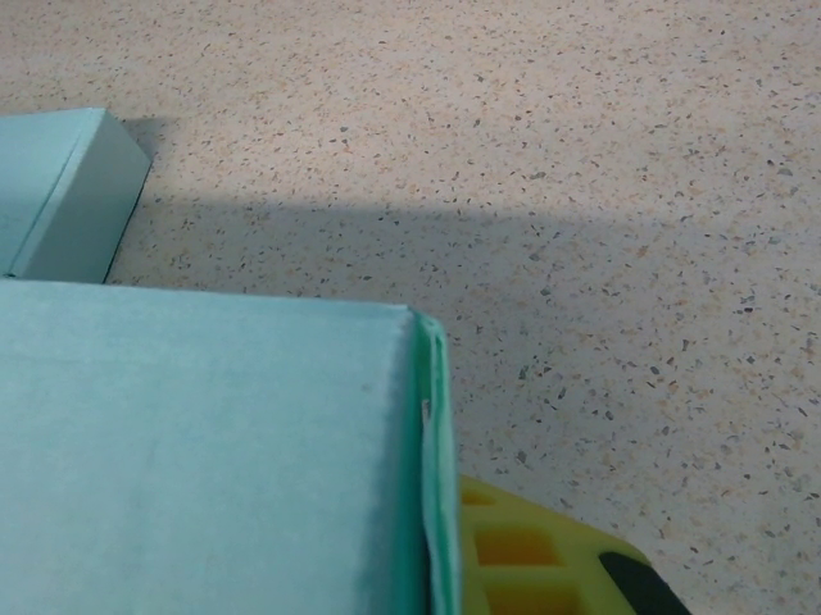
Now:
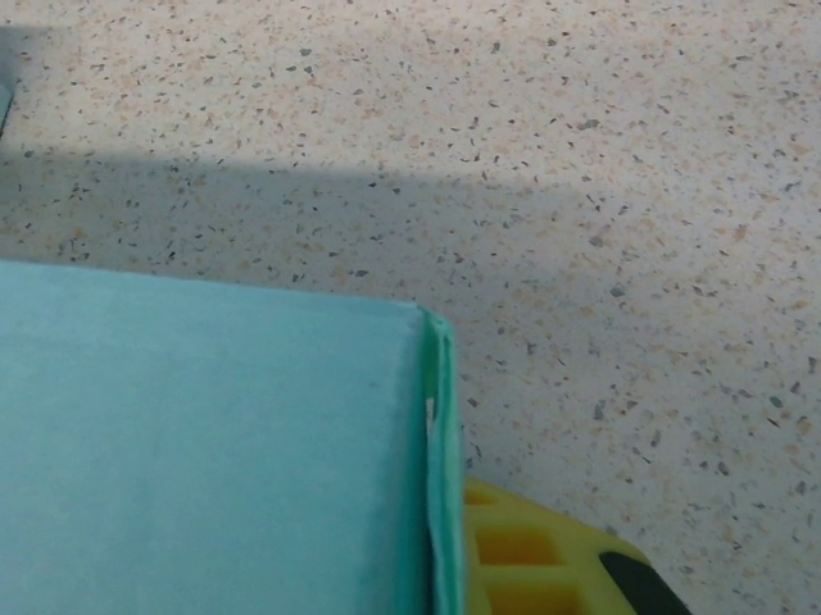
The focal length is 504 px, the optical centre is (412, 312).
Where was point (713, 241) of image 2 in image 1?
[621, 257]
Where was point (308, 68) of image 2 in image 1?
[344, 140]
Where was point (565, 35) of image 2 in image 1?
[528, 112]
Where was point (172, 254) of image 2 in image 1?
[243, 264]
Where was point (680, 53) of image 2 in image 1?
[612, 123]
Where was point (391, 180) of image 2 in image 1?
[394, 215]
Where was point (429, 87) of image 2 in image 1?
[426, 151]
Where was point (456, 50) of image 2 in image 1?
[448, 125]
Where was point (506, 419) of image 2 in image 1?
[456, 376]
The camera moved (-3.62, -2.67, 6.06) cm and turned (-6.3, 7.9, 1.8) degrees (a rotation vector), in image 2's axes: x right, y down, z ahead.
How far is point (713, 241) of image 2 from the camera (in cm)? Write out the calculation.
In image 1: (621, 257)
Lens distortion: small
With the camera's turn undone = (621, 257) rotated by (6.3, -7.9, -1.8) degrees = (544, 198)
Disparity in x = 544 - 713 = -169 px
Pixels from centre = 544 - 412 = 132 px
Depth = (focal length * move right - pixels from centre * move ahead) / disparity = (504 * (-3.62) - 132 * 6.06) / (-169) = (-1824.48 - 799.92) / (-169) = -2624.4 / (-169) = 15.5 cm
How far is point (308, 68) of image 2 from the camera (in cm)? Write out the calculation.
In image 1: (344, 140)
Lens distortion: small
With the camera's turn undone = (344, 140) rotated by (6.3, -7.9, -1.8) degrees = (260, 73)
Disparity in x = 260 - 308 = -48 px
Pixels from centre = 260 - 412 = -152 px
Depth = (focal length * move right - pixels from centre * move ahead) / disparity = (504 * (-3.62) - (-152) * 6.06) / (-48) = (-1824.48 - (-921.12)) / (-48) = -903.36 / (-48) = 18.8 cm
